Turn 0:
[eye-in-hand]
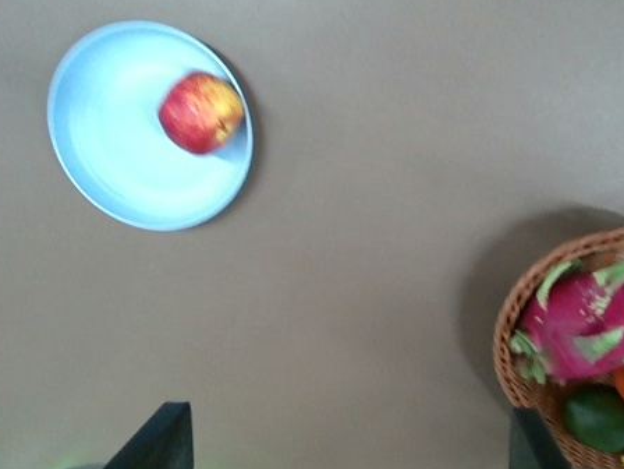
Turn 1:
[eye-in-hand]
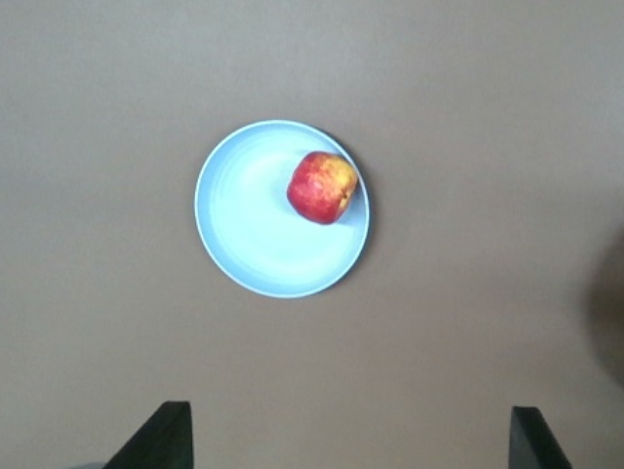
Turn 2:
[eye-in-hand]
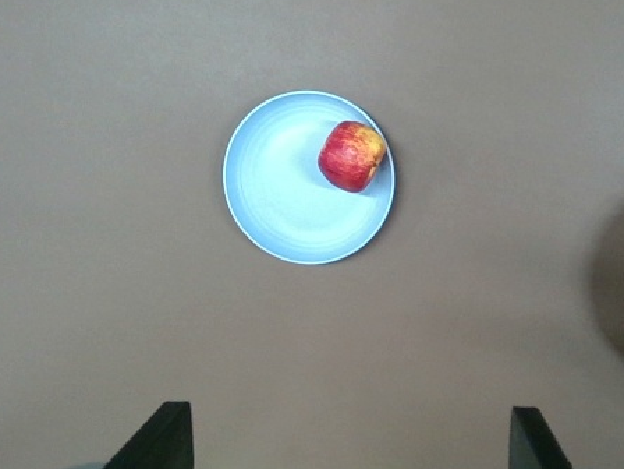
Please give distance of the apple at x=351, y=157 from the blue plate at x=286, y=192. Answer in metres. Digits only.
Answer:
0.12
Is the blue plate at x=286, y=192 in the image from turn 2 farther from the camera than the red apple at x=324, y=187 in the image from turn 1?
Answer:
Yes.
